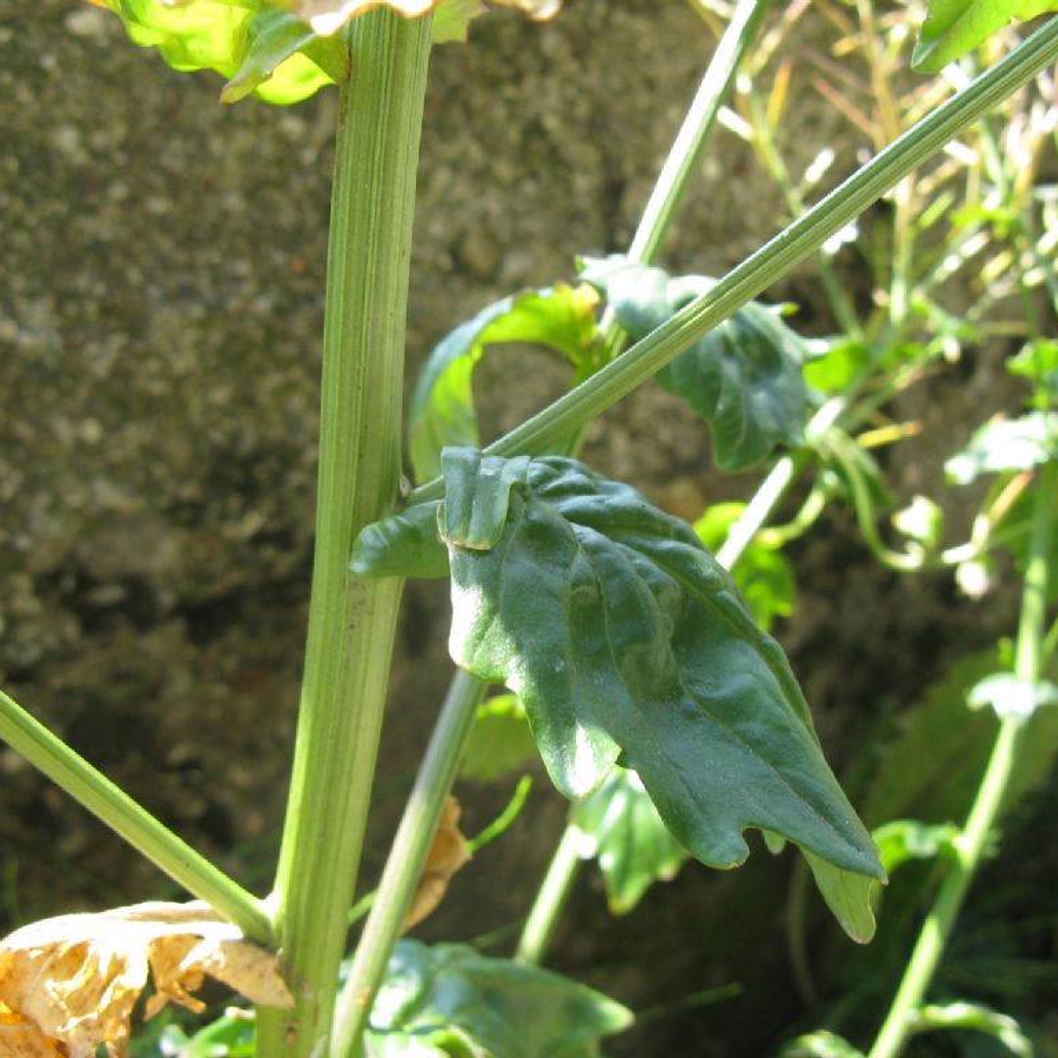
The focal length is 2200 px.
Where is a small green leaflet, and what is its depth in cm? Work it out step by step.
Position in the image: (628, 652)
Endpoints: (447, 482), (878, 876)
Span in pixels = sqrt((878 - 447)^2 + (876 - 482)^2) = 584 px
Physical span: about 6.0 cm
Depth = focal length * physical span / span in pixels = 2200 * 6.0 / 584 = 22.6 cm
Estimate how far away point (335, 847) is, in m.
0.247
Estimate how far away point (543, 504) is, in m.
0.229
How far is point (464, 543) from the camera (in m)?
0.220
